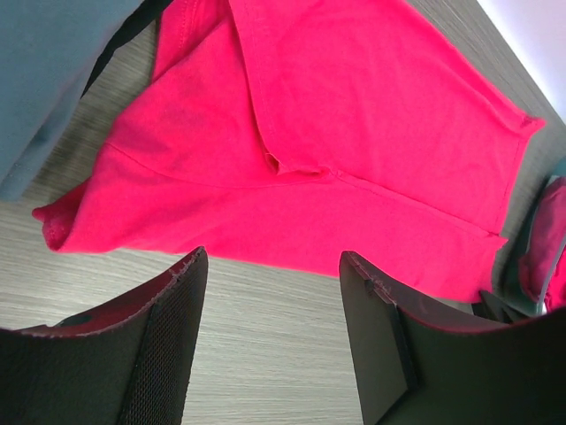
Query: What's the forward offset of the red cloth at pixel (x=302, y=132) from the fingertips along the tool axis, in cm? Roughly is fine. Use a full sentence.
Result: Counting only the direction the gripper points, the red cloth at pixel (x=302, y=132) is ahead of the jaw tips by 19 cm.
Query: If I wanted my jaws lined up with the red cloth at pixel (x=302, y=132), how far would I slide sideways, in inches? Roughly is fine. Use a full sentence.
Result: Relative to the jaws, the side-to-side position of the red cloth at pixel (x=302, y=132) is 1 in to the right.
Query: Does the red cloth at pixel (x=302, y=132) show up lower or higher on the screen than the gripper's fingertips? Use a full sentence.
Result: In the photo, the red cloth at pixel (x=302, y=132) appears higher than the gripper's fingertips.
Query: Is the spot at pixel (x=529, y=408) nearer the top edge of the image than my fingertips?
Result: No.
